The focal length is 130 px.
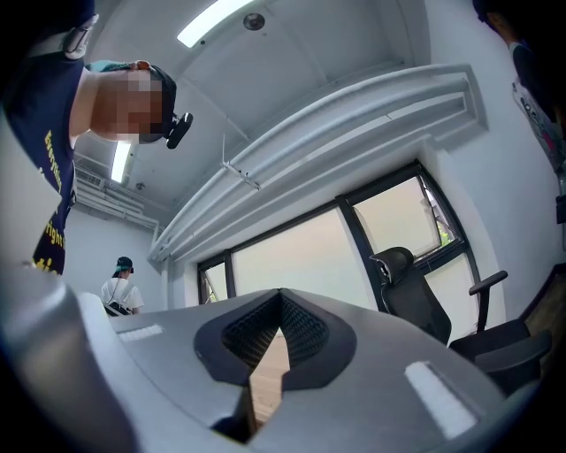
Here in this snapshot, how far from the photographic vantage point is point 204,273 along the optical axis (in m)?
2.254

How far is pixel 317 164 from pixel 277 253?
1057 millimetres

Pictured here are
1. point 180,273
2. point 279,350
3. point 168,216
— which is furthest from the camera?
point 168,216

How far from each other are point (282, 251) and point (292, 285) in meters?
0.390

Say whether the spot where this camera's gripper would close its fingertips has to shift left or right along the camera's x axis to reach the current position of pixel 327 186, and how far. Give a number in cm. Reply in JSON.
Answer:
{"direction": "right", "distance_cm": 38.2}

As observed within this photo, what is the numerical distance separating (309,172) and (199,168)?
2.041 meters

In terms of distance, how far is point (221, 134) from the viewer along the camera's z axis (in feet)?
5.507

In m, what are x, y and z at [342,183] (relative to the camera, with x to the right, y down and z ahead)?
(0.517, -0.363, 1.079)

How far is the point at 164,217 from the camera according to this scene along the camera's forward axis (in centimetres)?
255.6

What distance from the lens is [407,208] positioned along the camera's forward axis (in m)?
1.018

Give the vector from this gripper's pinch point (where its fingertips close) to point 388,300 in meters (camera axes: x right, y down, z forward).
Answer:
(0.388, 0.217, 0.266)

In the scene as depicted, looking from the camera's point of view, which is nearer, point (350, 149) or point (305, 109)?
point (305, 109)

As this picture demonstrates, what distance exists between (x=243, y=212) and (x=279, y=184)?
54.4 cm

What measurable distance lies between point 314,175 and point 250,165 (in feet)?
1.882

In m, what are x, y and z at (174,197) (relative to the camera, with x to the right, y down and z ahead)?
(-2.425, -0.622, 2.499)

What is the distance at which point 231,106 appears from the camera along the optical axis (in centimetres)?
135.7

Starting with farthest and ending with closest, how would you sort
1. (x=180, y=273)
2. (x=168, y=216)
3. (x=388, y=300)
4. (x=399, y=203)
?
(x=168, y=216) → (x=180, y=273) → (x=399, y=203) → (x=388, y=300)

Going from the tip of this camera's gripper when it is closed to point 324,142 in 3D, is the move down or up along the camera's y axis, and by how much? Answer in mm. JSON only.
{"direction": "up", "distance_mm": 696}

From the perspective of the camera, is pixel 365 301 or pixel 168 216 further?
pixel 168 216

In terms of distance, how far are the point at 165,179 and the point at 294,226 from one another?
103.24 inches

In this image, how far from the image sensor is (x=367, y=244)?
101.7 centimetres

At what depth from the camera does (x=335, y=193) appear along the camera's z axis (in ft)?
3.945

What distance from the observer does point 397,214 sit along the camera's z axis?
3.456 feet

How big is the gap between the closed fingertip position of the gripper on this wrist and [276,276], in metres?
1.477

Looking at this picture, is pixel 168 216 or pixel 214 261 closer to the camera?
pixel 214 261

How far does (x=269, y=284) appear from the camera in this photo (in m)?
1.497

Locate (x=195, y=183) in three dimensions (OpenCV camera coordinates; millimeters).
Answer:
(-1757, -838, 2340)
